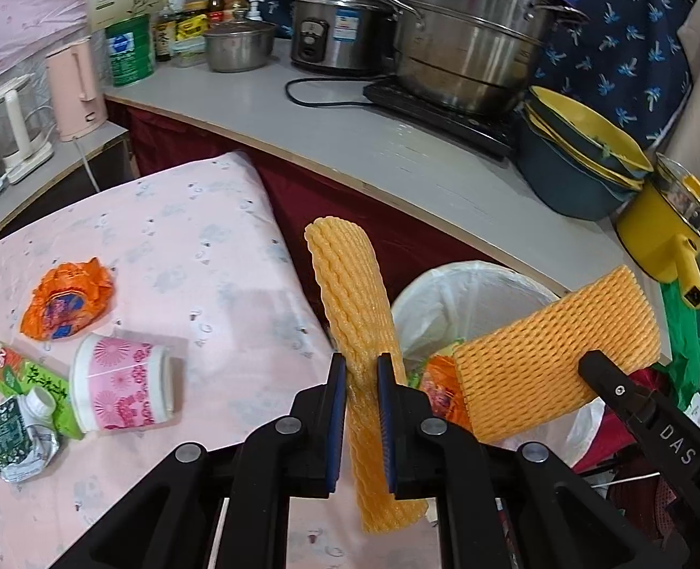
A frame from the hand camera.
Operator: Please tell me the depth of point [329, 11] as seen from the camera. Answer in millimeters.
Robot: 515 mm
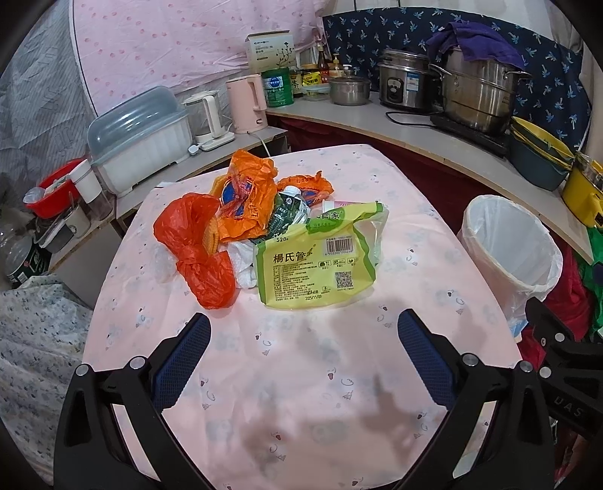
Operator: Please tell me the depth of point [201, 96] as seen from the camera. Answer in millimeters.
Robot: 669 mm
